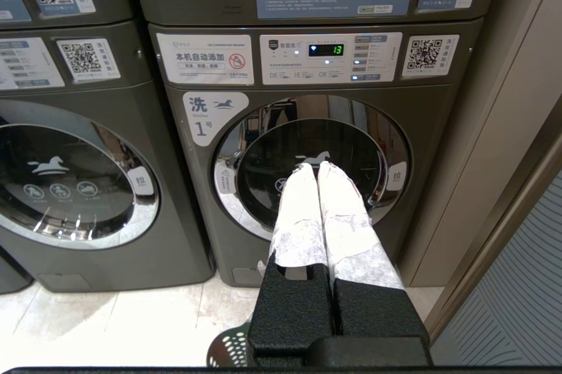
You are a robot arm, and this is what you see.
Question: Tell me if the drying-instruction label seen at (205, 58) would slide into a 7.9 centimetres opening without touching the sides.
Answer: No

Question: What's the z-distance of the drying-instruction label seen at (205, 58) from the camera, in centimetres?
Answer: 69

